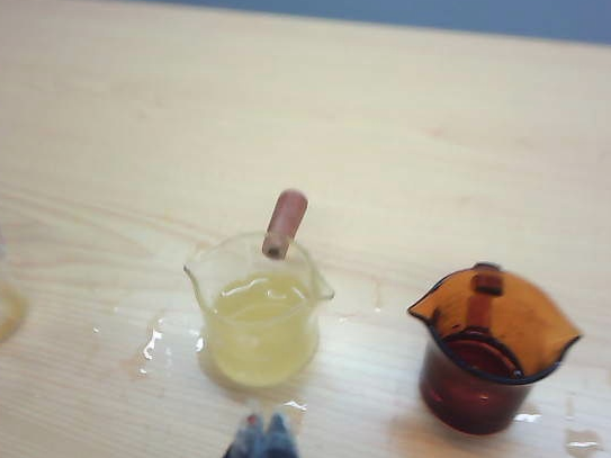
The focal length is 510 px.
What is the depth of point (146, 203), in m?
0.372
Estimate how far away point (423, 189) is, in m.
0.376
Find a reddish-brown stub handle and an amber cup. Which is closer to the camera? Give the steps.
Reddish-brown stub handle: at (291, 204), depth ≈ 30.1 cm
Amber cup: at (500, 332), depth ≈ 25.6 cm
Depths: 25.6 < 30.1
Closer to the camera: amber cup
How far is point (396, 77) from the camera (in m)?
0.494
